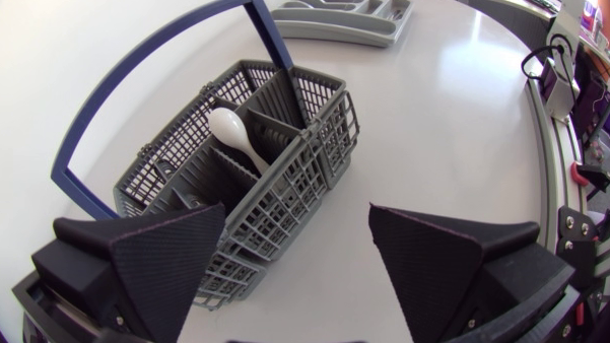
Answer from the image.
Quick one: depth of the basket @ (255, 203)? A rough figure will do. Spell it out. Fifteen centimetres.
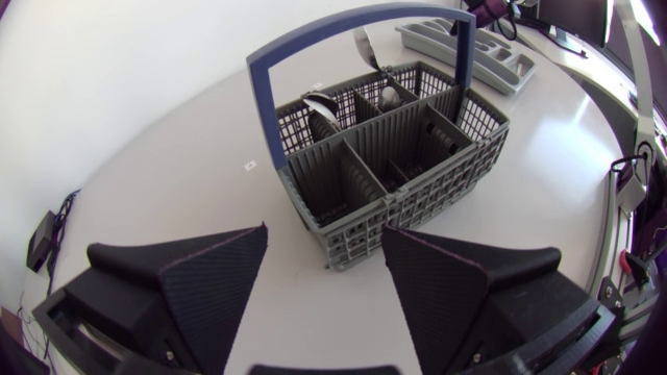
Quick one: depth of the organizer @ (490, 56)? A rough figure will do. Spell it out. Forty-two centimetres.
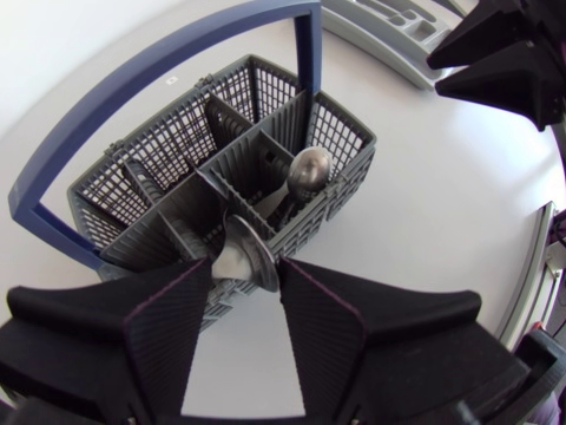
Quick one: depth of pixel (396, 246)? A rough figure will do. Spell it out. Twenty-nine centimetres.
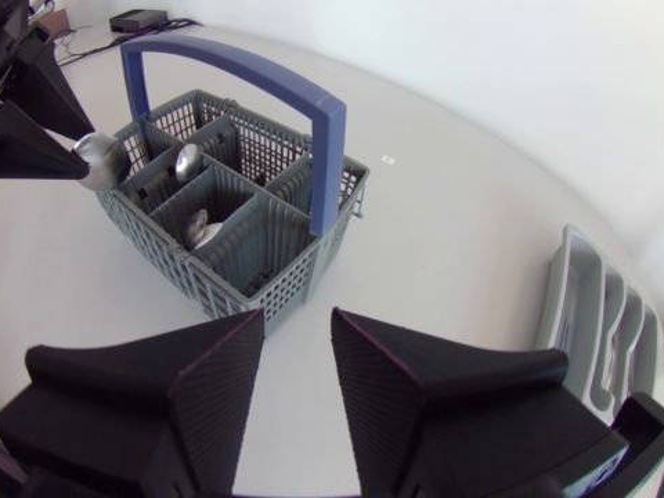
Quick one: depth of pixel (506, 450)? A rough figure will do. Spell it out. Three centimetres.
